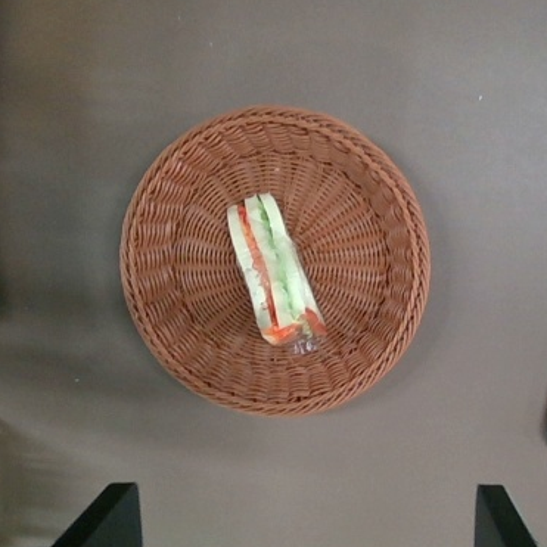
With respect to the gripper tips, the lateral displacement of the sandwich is 0.06 m left.
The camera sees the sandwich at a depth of 0.51 m.
